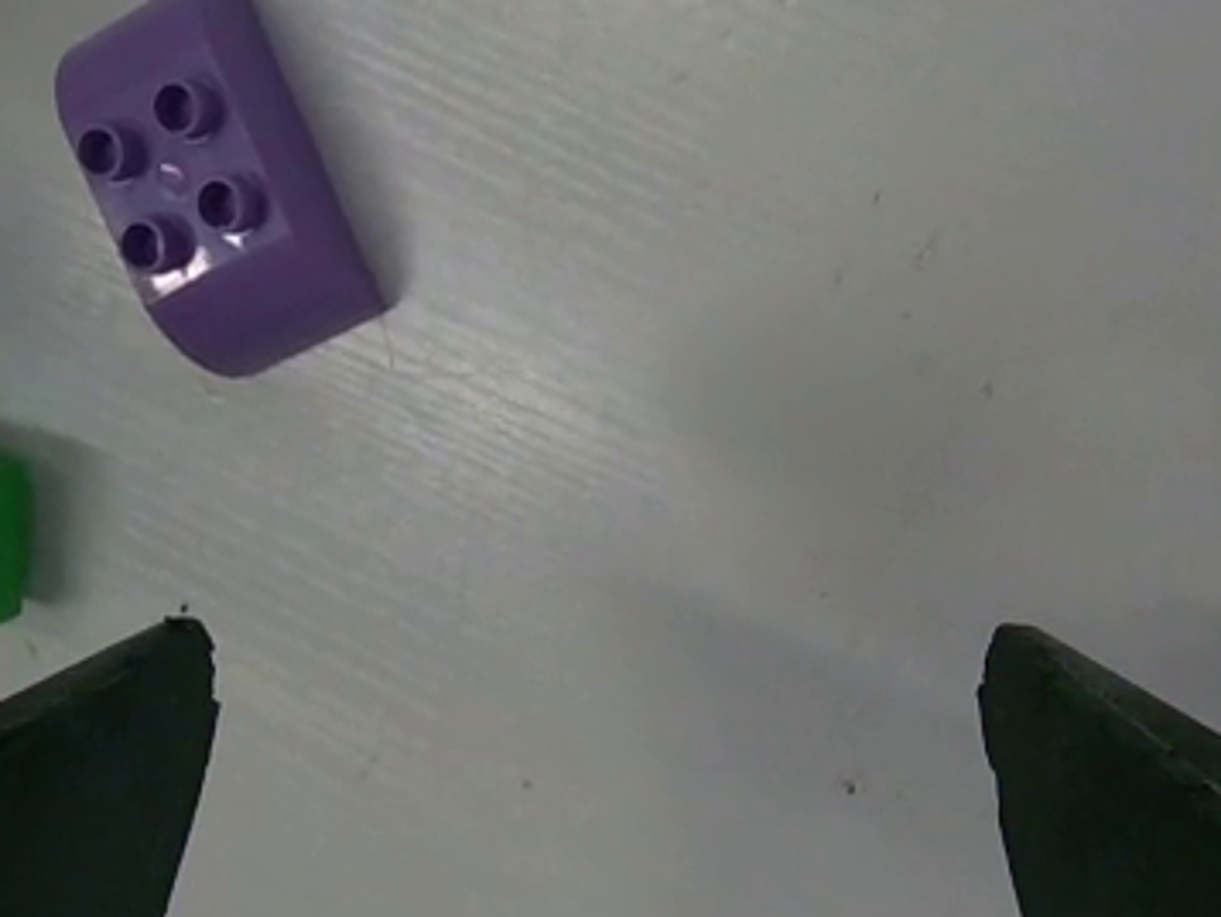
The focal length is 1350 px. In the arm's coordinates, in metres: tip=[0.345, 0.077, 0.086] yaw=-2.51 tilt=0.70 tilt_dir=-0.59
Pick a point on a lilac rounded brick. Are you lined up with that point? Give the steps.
Lilac rounded brick: at (220, 176)
Where the gripper would land, going straight down: (740, 501)
Offset right in the image ≈ -0.077 m
Offset up in the image ≈ 0.052 m
Image right, in the arm's axes = (cos(yaw), sin(yaw)) = (cos(-2.51), sin(-2.51)) = (-0.807, -0.590)
Image up, in the arm's axes = (-sin(yaw), cos(yaw)) = (0.590, -0.807)
Move = offset right × image right + offset up × image up = -0.077 × (-0.807, -0.590) + 0.052 × (0.590, -0.807) = (0.093, 0.003) m
Goal = tip + move = (0.345, 0.077) + (0.093, 0.003) = (0.438, 0.080) m
Length of the move = √(0.093² + 0.003²) = 0.093 m
Lined up (within 0.02 m)? 0.093 ≥ 0.02, so no
